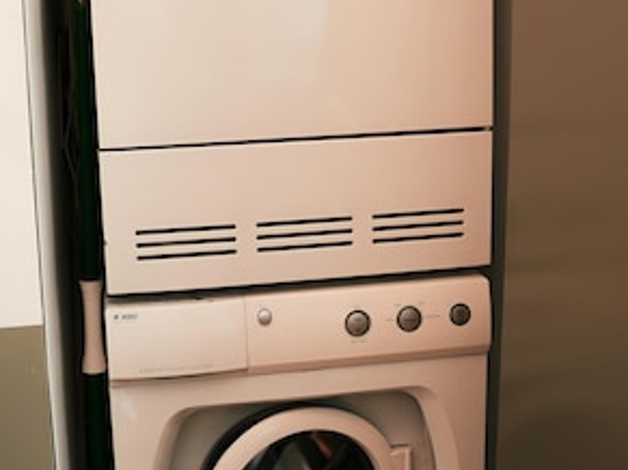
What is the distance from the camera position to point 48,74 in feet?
4.89

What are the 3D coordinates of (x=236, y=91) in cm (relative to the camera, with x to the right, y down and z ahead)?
(-13, -24, 142)

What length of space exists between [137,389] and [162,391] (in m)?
0.04

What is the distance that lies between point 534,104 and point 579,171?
174 millimetres

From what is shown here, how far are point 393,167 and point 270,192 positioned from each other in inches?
8.7

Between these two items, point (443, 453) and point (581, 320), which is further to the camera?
point (443, 453)

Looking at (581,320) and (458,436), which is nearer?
(581,320)

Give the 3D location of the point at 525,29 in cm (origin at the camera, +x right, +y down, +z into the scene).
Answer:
(35, -34, 143)

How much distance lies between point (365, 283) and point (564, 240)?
382 mm

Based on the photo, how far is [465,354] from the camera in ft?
5.31

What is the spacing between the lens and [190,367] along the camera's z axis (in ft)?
4.88

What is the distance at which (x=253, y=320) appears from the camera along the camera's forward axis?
150 centimetres

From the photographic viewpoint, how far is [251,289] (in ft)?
5.04

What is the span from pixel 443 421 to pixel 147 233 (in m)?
0.65

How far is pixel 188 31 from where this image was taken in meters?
1.38

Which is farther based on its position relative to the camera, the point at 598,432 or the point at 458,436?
the point at 458,436

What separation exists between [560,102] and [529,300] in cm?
35

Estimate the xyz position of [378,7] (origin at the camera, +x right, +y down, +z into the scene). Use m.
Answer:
(0.11, -0.38, 1.45)

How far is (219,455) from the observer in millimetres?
1619

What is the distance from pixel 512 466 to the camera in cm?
164

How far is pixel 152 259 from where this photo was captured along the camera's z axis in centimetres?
146
